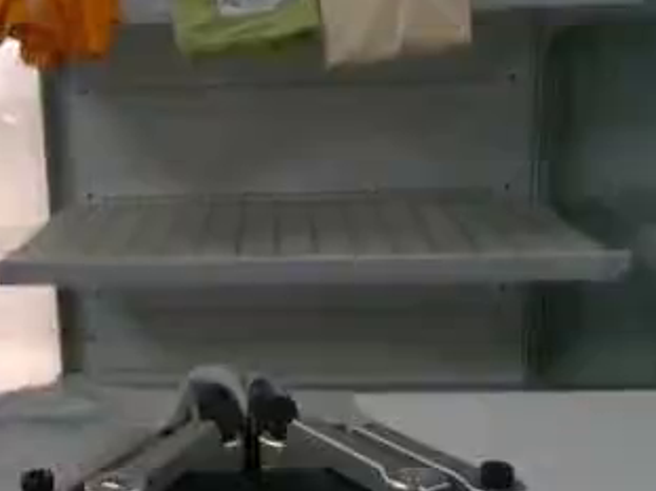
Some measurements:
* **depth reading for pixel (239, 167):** 52.5 in
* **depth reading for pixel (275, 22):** 35.4 in
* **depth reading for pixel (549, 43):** 50.7 in
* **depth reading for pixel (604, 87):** 43.9 in
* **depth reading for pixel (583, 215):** 46.8 in
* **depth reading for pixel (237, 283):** 38.7 in
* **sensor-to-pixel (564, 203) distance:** 49.6 in
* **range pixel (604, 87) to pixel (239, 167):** 24.6 in
